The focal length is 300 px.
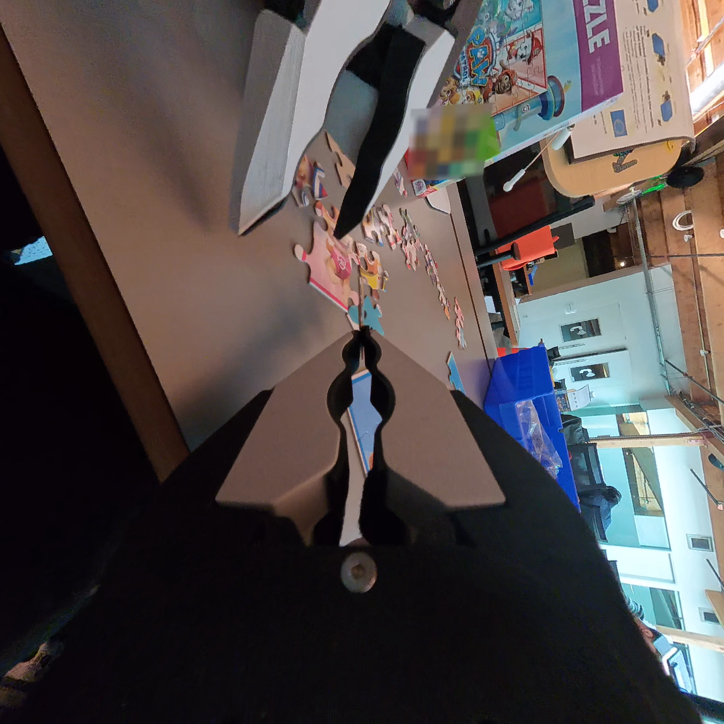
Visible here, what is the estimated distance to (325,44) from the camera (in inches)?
3.50

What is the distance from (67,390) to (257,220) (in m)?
0.091

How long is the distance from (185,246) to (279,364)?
0.060 meters

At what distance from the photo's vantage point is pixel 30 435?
3.85 inches

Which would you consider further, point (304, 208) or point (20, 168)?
point (304, 208)

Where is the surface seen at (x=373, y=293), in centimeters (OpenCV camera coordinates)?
(0.9, -5.4, 23.8)

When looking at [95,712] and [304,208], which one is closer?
[95,712]

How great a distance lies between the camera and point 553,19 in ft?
0.931

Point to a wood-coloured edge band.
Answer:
(89, 275)

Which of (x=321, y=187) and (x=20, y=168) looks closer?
(x=20, y=168)

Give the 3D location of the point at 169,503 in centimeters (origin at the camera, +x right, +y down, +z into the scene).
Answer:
(-4.0, 2.9, 6.3)

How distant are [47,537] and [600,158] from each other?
1.994 feet

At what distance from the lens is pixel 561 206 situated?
121.8cm

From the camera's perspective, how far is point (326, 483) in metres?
0.069

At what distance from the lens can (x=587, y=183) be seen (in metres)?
0.397

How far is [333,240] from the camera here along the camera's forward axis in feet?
0.667

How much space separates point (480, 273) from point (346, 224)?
236.2 centimetres

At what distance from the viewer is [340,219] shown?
7.11 inches
